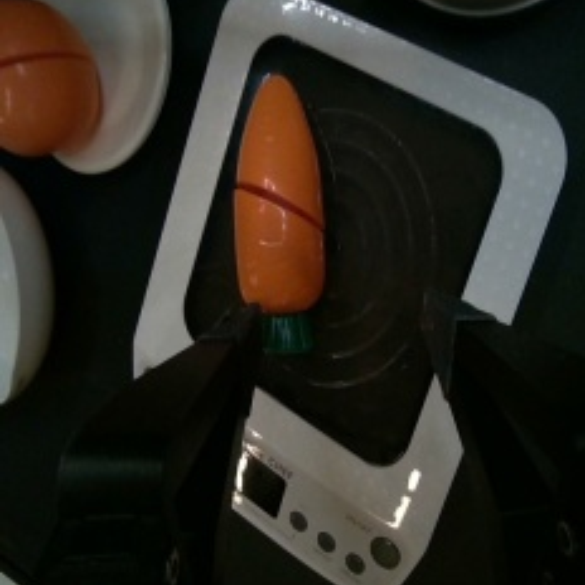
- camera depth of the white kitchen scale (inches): 6.3
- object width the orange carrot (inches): 1.4
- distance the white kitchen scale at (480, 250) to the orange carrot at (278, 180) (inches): 3.3
